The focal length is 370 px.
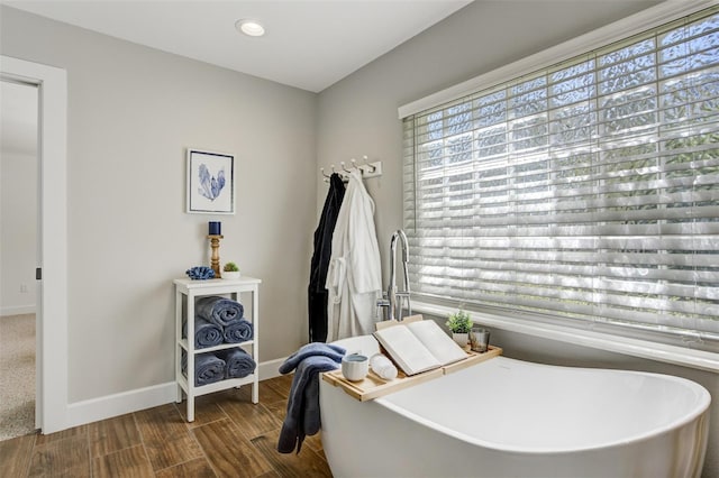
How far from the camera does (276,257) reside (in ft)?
10.3

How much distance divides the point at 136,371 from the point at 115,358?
0.54ft

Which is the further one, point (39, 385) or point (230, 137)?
point (230, 137)

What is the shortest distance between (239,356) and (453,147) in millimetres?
1944

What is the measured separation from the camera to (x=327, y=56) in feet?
8.82

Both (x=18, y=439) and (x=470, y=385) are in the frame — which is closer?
(x=470, y=385)

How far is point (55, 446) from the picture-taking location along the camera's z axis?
2.07 meters

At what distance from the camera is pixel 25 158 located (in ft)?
18.8

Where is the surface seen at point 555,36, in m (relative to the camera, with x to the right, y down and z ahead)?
(0.90, -0.93, 1.72)

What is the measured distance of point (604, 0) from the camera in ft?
5.10

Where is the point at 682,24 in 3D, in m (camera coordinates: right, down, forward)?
(1.18, -0.79, 1.37)

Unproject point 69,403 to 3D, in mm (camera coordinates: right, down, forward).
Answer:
(-1774, 1006, 2289)

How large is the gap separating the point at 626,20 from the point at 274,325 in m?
2.88

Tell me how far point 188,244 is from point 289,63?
1523mm

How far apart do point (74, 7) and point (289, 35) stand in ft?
3.92

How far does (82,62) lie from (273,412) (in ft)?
8.28

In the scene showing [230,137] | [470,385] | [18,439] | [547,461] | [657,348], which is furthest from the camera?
[230,137]

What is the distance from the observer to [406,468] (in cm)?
121

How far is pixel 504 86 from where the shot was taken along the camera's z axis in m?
1.92

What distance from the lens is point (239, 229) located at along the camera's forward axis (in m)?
2.92

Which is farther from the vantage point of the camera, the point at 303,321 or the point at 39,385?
the point at 303,321

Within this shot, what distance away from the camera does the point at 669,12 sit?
1365 mm

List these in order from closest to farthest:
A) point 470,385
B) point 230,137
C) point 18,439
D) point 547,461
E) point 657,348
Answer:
point 547,461 < point 657,348 < point 470,385 < point 18,439 < point 230,137
